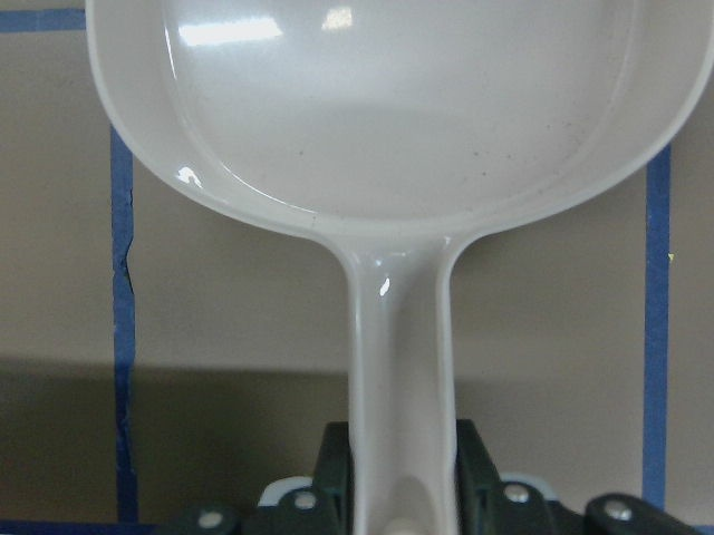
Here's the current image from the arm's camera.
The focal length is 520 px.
i need the depth for point (31, 201)
No need to be exact.
10 inches
What depth does the camera see point (377, 132) at? No need to be exact.
9 inches
For the log: distance between point (31, 201) and point (190, 368)? No need to be exact.
4 inches
I'd like the distance from the camera to point (132, 50). No need to be exact.
8 inches
depth of point (315, 412)
No need to be exact.
9 inches
distance from camera to point (190, 368)? No need to be exact.
9 inches
Let me know the depth of point (443, 153). No need to be exact.
9 inches
Estimate how far point (377, 132) lies from point (132, 50) in the physical scene. No need to be exact.
4 inches
